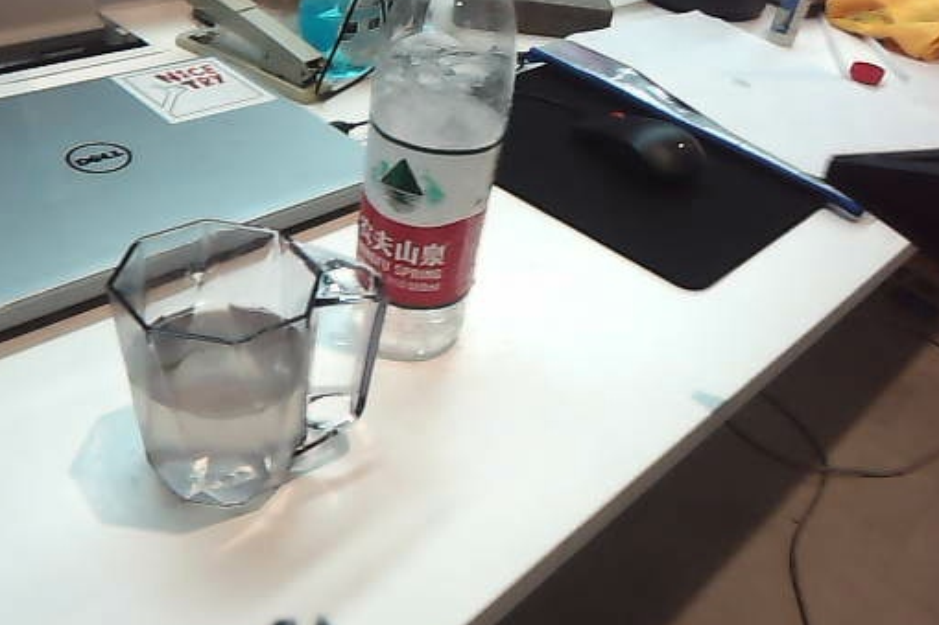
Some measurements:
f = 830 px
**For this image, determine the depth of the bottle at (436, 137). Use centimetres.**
37.0 centimetres

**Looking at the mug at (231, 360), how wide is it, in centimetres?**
10.3 centimetres

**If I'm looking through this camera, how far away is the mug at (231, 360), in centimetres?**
30.0 centimetres

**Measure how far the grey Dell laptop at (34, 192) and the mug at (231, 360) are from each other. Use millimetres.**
264 millimetres

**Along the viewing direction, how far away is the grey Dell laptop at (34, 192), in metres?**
0.497 metres

